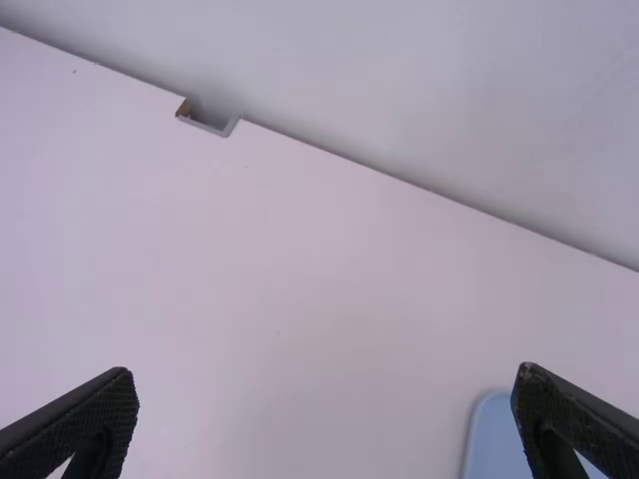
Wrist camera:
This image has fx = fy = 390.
Q: Tell me which of point <64, 64> and point <194, 405> is more distant from the lens.
A: Point <64, 64>
Q: What's the distance from my viewpoint to point <456, 397>? A rough figure will do.
A: Approx. 35 cm
Q: Point <215, 177> — depth? A rough figure will do.
A: Approx. 40 cm
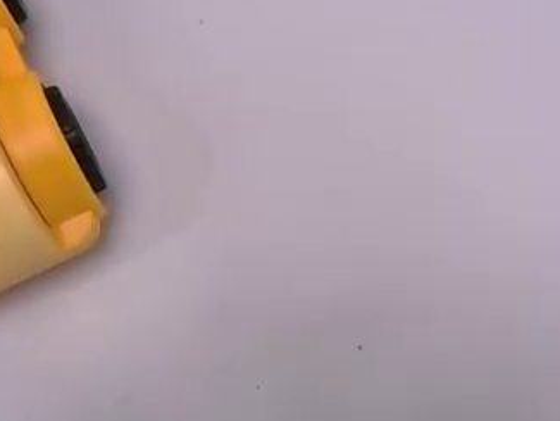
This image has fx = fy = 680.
Q: What's the distance from my viewpoint to point <228, 295>? A rough figure will do.
A: Approx. 17 cm
Q: Point <95, 314> — depth? A rough figure will do.
A: Approx. 16 cm
